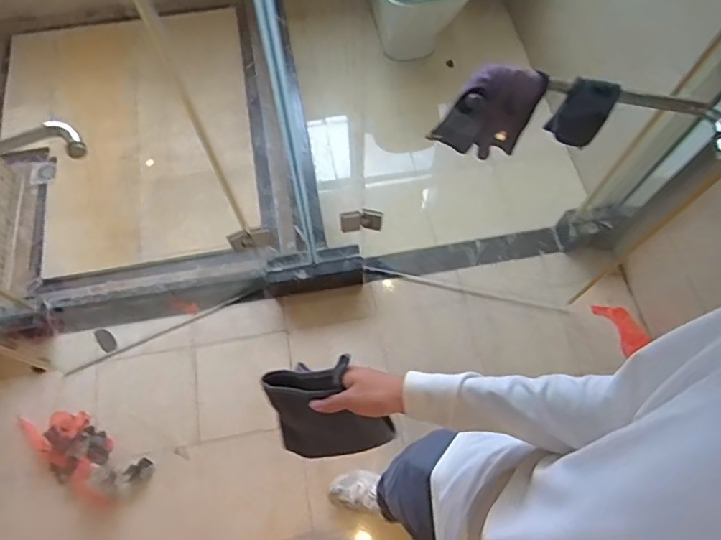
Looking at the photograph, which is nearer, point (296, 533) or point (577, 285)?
point (296, 533)

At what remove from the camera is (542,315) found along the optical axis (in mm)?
1487

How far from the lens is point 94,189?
5.335ft

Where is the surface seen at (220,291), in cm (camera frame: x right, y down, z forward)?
(-42.8, 6.5, 153.2)

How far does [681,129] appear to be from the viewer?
3.779 feet

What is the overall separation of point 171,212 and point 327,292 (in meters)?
0.571

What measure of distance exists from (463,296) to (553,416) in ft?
3.469

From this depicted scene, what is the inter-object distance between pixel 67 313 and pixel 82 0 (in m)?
1.355

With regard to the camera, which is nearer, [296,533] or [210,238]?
[296,533]

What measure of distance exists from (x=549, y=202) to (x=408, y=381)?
116.5 cm

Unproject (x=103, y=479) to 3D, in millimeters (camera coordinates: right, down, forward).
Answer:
(-665, 542, 1301)

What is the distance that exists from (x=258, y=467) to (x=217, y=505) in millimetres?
143

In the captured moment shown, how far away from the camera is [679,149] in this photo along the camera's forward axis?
1207 millimetres

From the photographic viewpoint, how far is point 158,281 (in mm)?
1523

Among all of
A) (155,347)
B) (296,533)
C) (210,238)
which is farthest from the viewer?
(210,238)

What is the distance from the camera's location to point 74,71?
5.984 feet

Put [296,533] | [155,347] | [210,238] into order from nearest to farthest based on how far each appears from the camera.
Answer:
[296,533]
[155,347]
[210,238]

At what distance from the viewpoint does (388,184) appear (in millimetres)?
1551

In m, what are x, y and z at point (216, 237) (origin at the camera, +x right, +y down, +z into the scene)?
(-0.474, -0.108, 1.653)

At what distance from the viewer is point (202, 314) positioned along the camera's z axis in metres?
1.501

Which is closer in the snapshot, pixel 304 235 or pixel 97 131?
pixel 304 235

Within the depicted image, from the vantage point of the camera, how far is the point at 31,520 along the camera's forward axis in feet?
4.199

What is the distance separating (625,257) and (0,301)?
1.715 m
